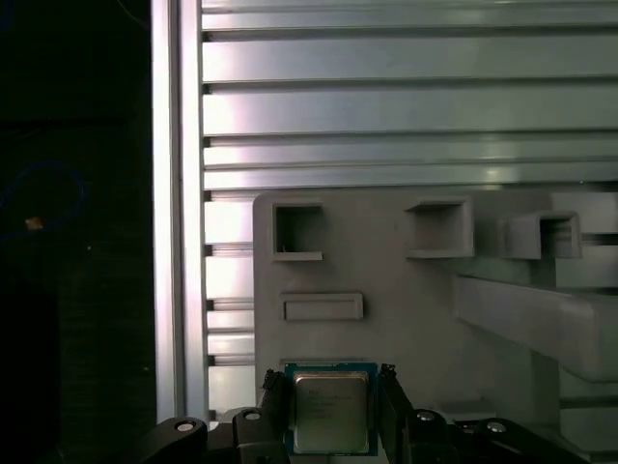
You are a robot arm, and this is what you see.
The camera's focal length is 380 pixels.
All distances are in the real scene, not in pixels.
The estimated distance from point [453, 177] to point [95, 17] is 1301 mm.
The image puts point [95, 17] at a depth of 1143 mm.
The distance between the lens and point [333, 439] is 145 mm.
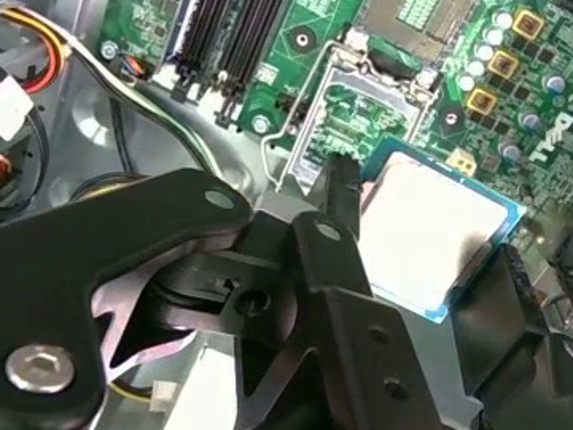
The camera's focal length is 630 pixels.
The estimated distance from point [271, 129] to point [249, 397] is 212 mm.
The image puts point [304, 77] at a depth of 290 mm.
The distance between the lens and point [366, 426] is 69 mm.
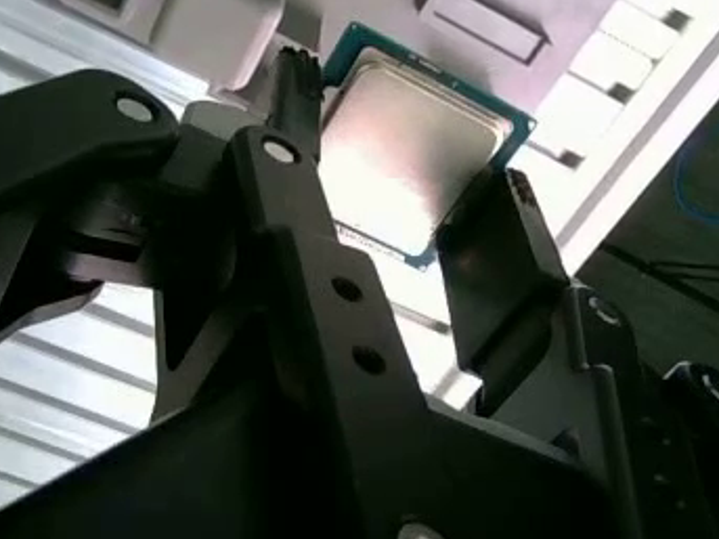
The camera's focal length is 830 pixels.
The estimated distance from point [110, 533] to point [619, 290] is 1524 mm.
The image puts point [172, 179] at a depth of 105 mm.
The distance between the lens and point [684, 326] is 1553 mm.
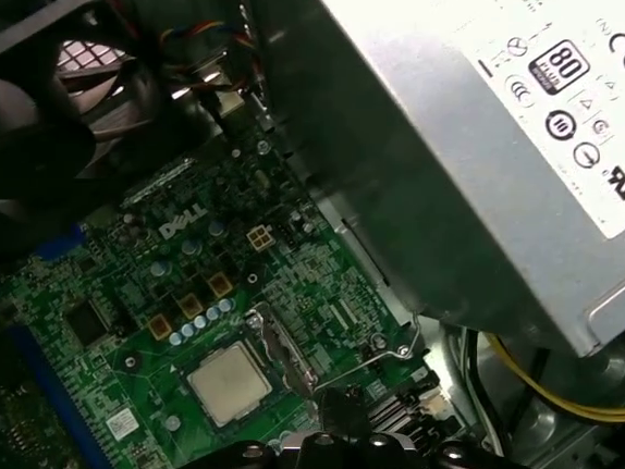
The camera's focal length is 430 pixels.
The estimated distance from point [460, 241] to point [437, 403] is 126 mm.
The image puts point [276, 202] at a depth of 232 mm.
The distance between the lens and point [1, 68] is 97 mm.
